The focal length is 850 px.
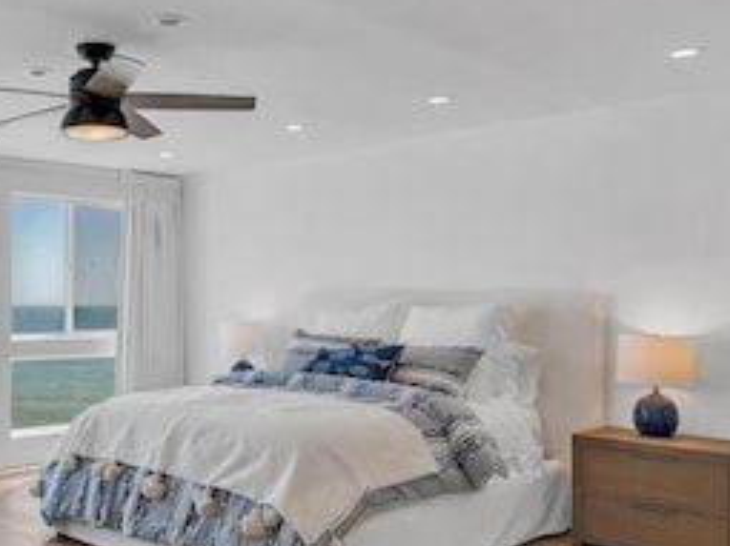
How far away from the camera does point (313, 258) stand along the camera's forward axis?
633cm

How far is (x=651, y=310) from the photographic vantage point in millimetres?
5034

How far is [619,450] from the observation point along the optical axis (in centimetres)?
464

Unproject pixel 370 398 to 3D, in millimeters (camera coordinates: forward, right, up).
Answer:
(4519, -1, -653)

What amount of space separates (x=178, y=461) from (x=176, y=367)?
10.8ft

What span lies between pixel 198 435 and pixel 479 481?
1350 millimetres

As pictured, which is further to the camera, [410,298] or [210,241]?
[210,241]

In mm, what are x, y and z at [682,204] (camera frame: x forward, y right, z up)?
(4962, 1569, 349)

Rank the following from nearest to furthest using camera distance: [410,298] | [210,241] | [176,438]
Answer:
[176,438]
[410,298]
[210,241]

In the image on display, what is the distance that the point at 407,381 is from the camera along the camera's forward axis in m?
4.87

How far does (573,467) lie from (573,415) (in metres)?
0.49

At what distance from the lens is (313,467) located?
140 inches

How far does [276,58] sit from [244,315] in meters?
3.29

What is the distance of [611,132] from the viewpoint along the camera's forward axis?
5.17 metres

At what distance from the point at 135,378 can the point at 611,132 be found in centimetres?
383

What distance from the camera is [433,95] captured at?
182 inches

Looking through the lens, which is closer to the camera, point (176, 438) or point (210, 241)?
point (176, 438)

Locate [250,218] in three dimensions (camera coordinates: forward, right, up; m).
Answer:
(6.75, -0.93, 0.43)

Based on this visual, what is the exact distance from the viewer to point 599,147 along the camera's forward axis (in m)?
5.20

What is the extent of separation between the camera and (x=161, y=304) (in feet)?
22.7

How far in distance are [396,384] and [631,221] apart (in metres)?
1.56

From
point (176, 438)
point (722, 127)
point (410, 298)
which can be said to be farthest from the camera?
point (410, 298)

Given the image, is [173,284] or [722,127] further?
[173,284]
